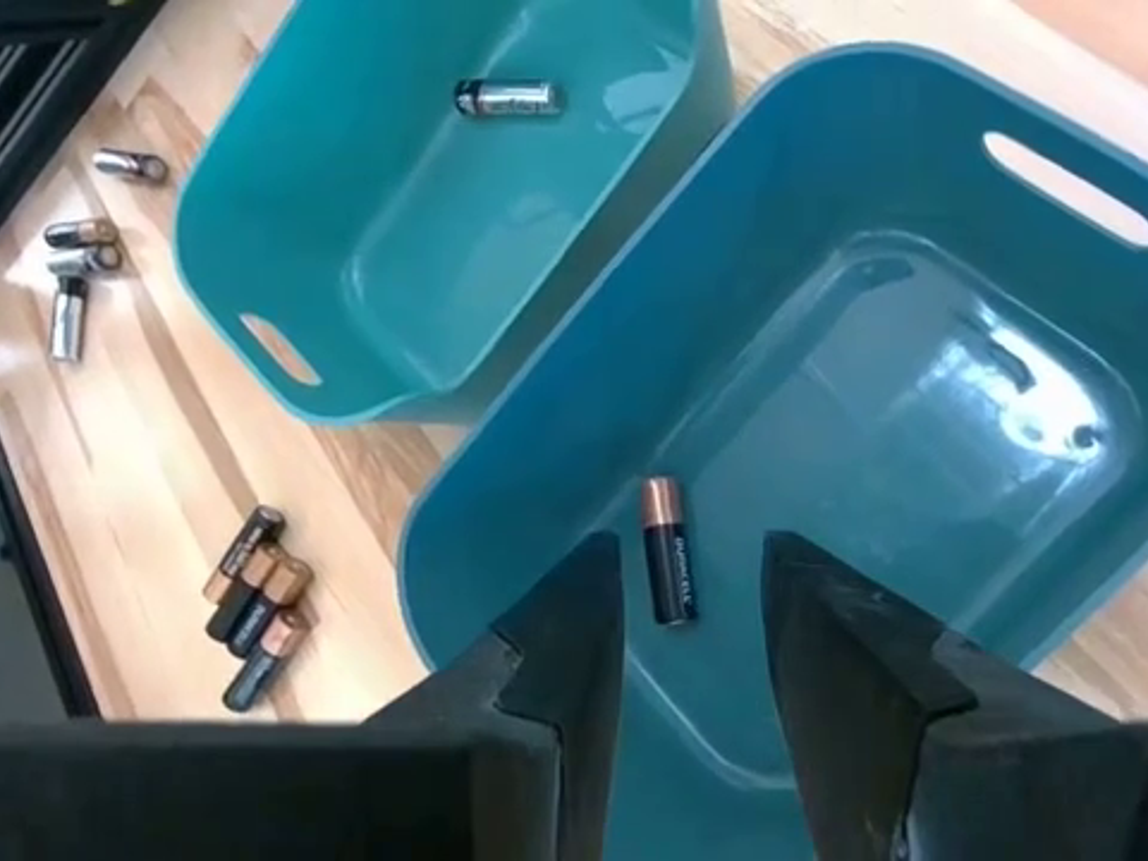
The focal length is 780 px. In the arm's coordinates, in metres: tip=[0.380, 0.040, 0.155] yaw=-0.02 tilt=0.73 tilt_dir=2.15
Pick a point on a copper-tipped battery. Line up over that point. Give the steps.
Copper-tipped battery: at (675, 599)
Spot straight below the gripper: (873, 597)
Offset right in the image ≈ -0.061 m
Offset up in the image ≈ 0.001 m
Image right, in the arm's axes = (cos(yaw), sin(yaw)) = (cos(-0.02), sin(-0.02)) = (1.000, -0.020)
Image up, in the arm's axes = (-sin(yaw), cos(yaw)) = (0.020, 1.000)
Move = offset right * image right + offset up * image up = -0.061 * (1.000, -0.020) + 0.001 * (0.020, 1.000) = (-0.061, 0.002) m
Target = tip + move = (0.380, 0.040) + (-0.061, 0.002) = (0.319, 0.042) m
Distance to move = sqrt((-0.061)^2 + 0.002^2) = 0.061 m
Lined up already (within 0.02 m)? 0.061 >= 0.02, so no
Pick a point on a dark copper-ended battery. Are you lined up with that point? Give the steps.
Dark copper-ended battery: at (285, 584)
Spot straight below the gripper: (873, 597)
Offset right in the image ≈ -0.241 m
Offset up in the image ≈ 0.008 m
Image right, in the arm's axes = (cos(yaw), sin(yaw)) = (cos(-0.02), sin(-0.02)) = (1.000, -0.020)
Image up, in the arm's axes = (-sin(yaw), cos(yaw)) = (0.020, 1.000)
Move = offset right * image right + offset up * image up = -0.241 * (1.000, -0.020) + 0.008 * (0.020, 1.000) = (-0.241, 0.013) m
Target = tip + move = (0.380, 0.040) + (-0.241, 0.013) = (0.139, 0.053) m
Distance to move = sqrt((-0.241)^2 + 0.013^2) = 0.241 m
Lined up (within 0.02 m)? 0.241 >= 0.02, so no
